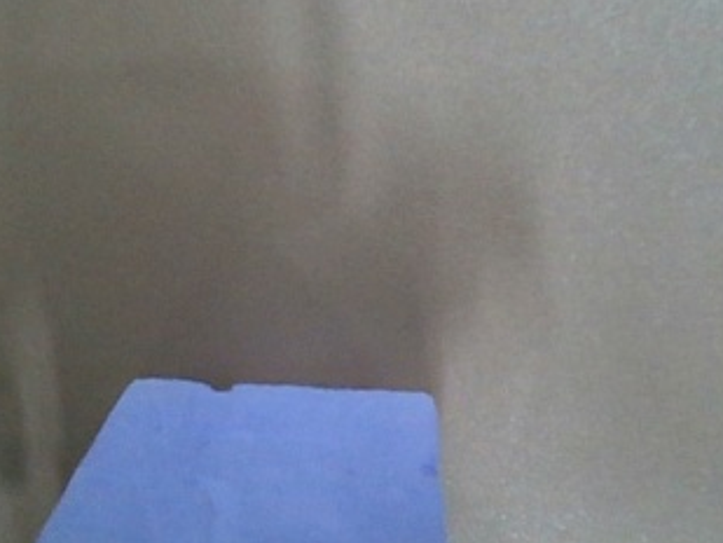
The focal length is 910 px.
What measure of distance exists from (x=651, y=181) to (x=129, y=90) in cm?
9.0

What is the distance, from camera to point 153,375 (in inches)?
6.70

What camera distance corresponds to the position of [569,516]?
0.573 feet

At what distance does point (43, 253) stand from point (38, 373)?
2.4 centimetres

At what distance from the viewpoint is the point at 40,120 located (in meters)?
0.158

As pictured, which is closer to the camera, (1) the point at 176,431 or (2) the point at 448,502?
(1) the point at 176,431

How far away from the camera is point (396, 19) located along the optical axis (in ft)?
0.494

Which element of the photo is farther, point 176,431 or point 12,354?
point 12,354

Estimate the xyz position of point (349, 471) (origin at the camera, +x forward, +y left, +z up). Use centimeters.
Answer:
(13.9, 0.2, -3.1)

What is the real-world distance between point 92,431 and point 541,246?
0.302 feet

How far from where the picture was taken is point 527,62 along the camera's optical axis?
0.152 meters

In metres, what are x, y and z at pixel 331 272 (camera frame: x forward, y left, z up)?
(0.163, 0.006, 0.000)

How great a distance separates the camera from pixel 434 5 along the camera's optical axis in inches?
5.90

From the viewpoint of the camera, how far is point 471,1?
0.149 meters

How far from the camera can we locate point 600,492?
0.568ft

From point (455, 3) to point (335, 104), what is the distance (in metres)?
0.025

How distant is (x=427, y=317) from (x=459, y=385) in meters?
0.015

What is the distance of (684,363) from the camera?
165 mm

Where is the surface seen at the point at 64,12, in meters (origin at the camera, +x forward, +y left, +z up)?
(0.152, 0.051, 0.044)

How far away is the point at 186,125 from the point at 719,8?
0.089 metres
